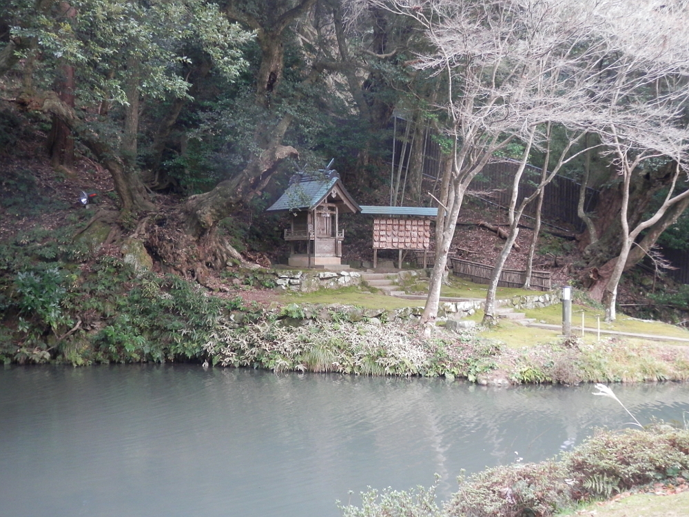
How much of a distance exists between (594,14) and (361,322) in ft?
26.1

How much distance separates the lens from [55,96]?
13.0 metres

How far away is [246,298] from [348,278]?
3739 mm

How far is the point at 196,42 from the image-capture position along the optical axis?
13.5 metres

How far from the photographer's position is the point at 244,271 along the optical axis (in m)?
16.2

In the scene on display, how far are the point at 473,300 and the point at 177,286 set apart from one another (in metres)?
7.84

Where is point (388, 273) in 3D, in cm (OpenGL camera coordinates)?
(142, -47, -1794)

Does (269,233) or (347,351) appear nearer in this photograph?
(347,351)

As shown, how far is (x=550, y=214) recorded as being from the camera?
2309 cm

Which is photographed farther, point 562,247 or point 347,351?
point 562,247

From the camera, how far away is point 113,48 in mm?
9703

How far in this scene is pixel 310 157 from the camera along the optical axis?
16125 mm

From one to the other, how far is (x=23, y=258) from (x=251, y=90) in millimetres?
7467

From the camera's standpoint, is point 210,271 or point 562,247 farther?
point 562,247

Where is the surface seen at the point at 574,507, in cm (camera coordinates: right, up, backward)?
(186, -200, -452)

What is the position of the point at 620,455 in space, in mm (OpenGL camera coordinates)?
(2355, -1684, -4789)

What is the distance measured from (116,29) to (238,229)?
10486 millimetres

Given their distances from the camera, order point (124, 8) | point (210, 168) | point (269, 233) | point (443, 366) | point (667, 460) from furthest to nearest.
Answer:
point (269, 233)
point (210, 168)
point (443, 366)
point (124, 8)
point (667, 460)

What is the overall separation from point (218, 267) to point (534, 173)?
11.9m

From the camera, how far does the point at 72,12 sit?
1281 centimetres

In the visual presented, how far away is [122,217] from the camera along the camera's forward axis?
50.8ft

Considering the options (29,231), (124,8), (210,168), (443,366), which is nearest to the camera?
(124,8)

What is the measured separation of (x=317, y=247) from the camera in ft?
58.0
